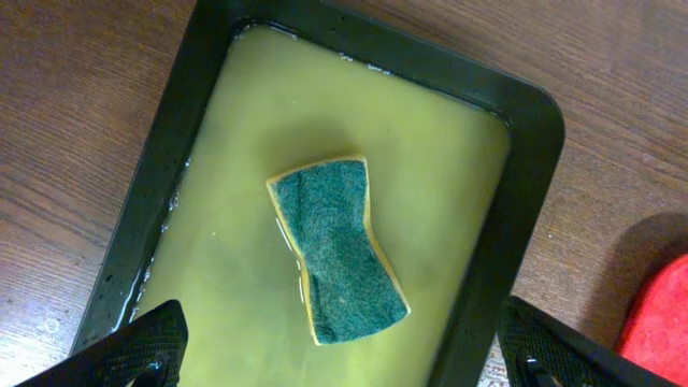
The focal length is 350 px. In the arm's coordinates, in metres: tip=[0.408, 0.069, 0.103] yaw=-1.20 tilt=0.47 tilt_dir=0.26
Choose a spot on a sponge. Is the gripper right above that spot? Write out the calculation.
Sponge: at (355, 300)
Going straight down, the gripper lands at: (333, 265)
Offset right in the image: about 0.011 m
Offset up in the image: about -0.018 m
Image right, in the arm's axes = (cos(yaw), sin(yaw)) = (cos(-1.20), sin(-1.20)) = (0.362, -0.932)
Image up, in the arm's axes = (-sin(yaw), cos(yaw)) = (0.932, 0.362)
Move = offset right * image right + offset up * image up = 0.011 * (0.362, -0.932) + (-0.018) * (0.932, 0.362) = (-0.013, -0.017) m
Target = tip + move = (0.408, 0.069) + (-0.013, -0.017) = (0.395, 0.052) m
Distance to move = sqrt((-0.013)^2 + (-0.017)^2) = 0.021 m
Lined up (within 0.02 m)? 0.021 >= 0.02, so no
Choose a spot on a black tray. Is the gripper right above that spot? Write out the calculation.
Black tray: at (355, 36)
Going straight down, the gripper lands at: (333, 265)
Offset right in the image: about 0.010 m
Offset up in the image: about 0.120 m
Image right, in the arm's axes = (cos(yaw), sin(yaw)) = (cos(-1.20), sin(-1.20)) = (0.362, -0.932)
Image up, in the arm's axes = (-sin(yaw), cos(yaw)) = (0.932, 0.362)
Move = offset right * image right + offset up * image up = 0.010 * (0.362, -0.932) + 0.120 * (0.932, 0.362) = (0.115, 0.034) m
Target = tip + move = (0.408, 0.069) + (0.115, 0.034) = (0.523, 0.103) m
Distance to move = sqrt(0.115^2 + 0.034^2) = 0.120 m
Lined up (within 0.02 m)? 0.120 >= 0.02, so no
